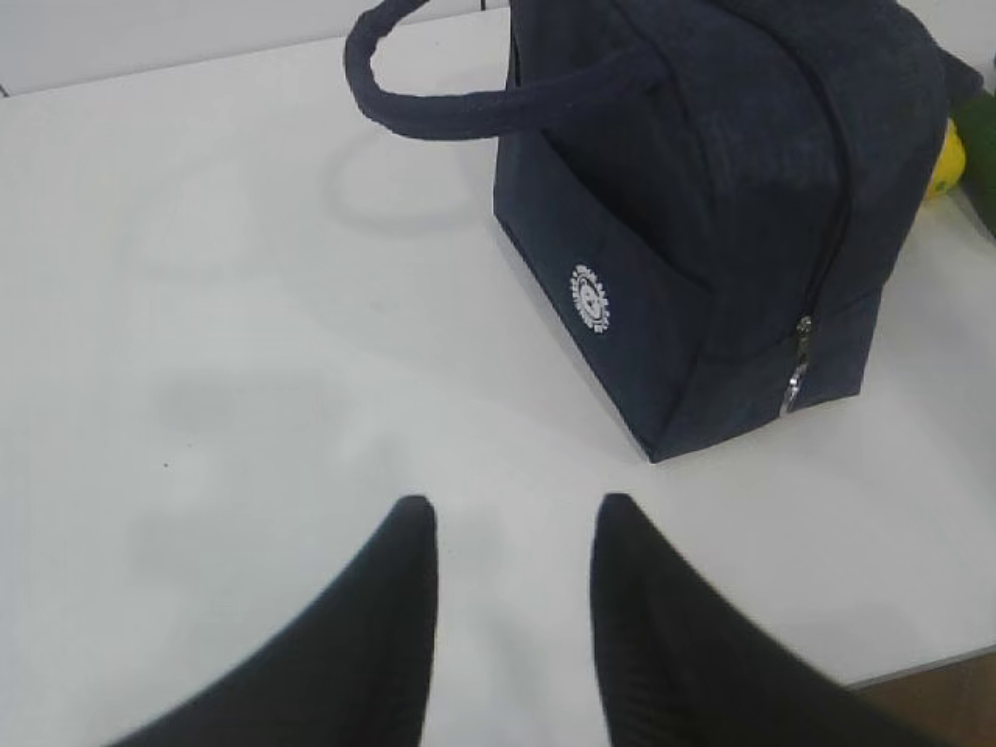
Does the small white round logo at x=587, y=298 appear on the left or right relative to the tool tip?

Right

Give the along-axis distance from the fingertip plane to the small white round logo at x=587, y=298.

27.1 centimetres

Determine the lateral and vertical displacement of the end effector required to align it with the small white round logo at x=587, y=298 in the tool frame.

4.1 centimetres to the right, 3.9 centimetres down

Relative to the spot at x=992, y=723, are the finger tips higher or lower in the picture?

Higher

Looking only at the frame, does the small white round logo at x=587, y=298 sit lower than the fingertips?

No

